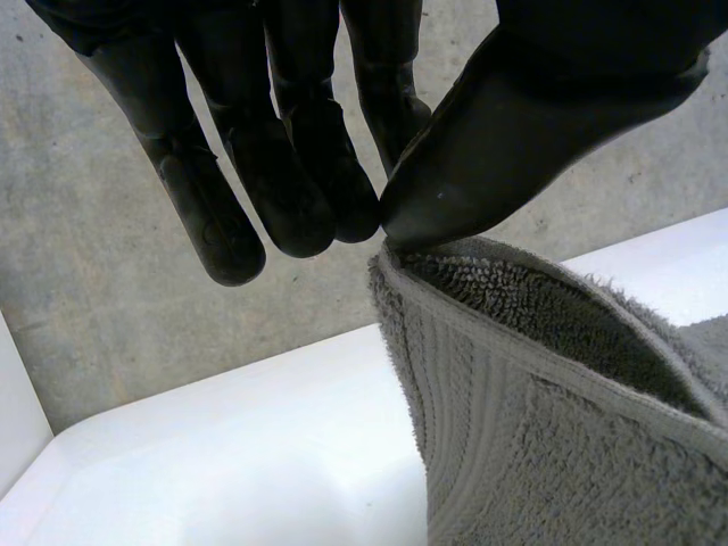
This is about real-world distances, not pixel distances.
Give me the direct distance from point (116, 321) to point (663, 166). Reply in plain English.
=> 36.9 inches
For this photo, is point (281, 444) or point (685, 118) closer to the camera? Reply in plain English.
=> The closer one is point (281, 444).
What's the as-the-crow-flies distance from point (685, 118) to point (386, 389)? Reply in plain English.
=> 30.6 inches or so.
